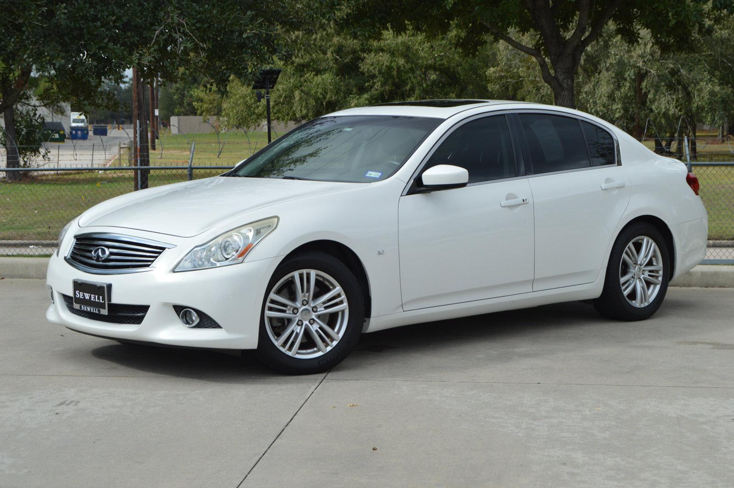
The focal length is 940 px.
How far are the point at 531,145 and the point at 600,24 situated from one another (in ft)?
42.1

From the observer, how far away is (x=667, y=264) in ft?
24.6

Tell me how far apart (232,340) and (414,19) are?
15.9m

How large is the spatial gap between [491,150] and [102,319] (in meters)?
2.87

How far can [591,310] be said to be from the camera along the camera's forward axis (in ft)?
26.3

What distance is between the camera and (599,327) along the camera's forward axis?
723 centimetres

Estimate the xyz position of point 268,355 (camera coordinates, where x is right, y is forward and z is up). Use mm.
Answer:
(-581, 5527, -659)

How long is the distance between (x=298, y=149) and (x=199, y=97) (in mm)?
75231

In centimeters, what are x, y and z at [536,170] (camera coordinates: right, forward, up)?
(122, 673, 53)

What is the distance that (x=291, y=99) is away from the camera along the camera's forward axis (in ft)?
137

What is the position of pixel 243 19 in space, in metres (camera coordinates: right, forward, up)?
(-2.63, 20.02, 4.80)

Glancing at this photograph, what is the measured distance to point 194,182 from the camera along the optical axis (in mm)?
6844

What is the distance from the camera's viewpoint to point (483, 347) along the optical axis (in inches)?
256

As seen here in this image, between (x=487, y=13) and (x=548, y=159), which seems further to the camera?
(x=487, y=13)

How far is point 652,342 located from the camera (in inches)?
265

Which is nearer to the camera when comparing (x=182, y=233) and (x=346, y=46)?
(x=182, y=233)

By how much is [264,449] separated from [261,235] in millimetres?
1488

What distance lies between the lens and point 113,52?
1828 centimetres

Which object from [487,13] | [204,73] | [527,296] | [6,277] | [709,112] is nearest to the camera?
[527,296]

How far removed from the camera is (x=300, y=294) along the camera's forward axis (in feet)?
18.3

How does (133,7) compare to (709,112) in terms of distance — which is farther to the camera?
(709,112)

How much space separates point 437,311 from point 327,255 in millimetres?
944

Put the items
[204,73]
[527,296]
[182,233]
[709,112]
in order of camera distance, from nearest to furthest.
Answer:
[182,233], [527,296], [204,73], [709,112]
